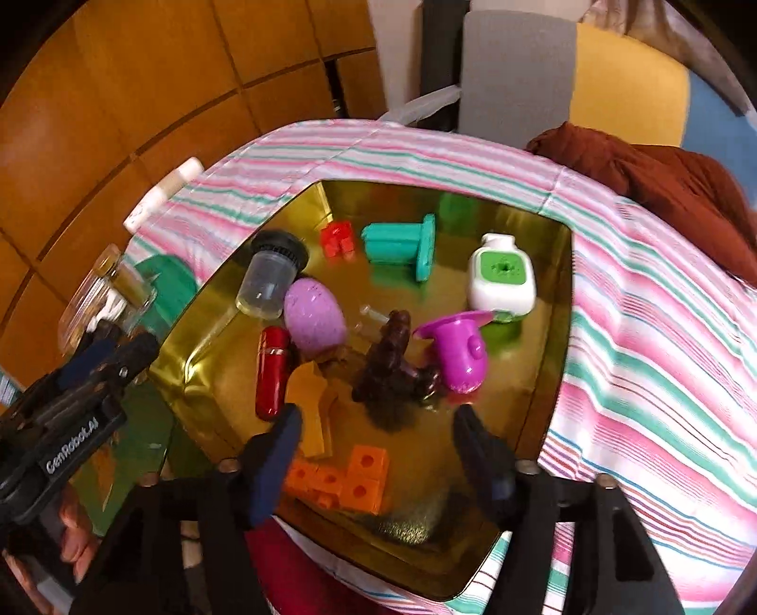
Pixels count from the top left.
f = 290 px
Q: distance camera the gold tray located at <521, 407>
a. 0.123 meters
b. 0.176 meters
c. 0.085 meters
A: b
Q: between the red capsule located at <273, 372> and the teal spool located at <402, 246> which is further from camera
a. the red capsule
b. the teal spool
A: b
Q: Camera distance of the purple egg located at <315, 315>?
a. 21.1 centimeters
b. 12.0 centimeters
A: a
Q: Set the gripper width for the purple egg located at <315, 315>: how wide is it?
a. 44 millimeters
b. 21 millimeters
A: a
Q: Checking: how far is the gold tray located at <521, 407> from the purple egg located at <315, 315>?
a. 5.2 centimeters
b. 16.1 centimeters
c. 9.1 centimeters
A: b
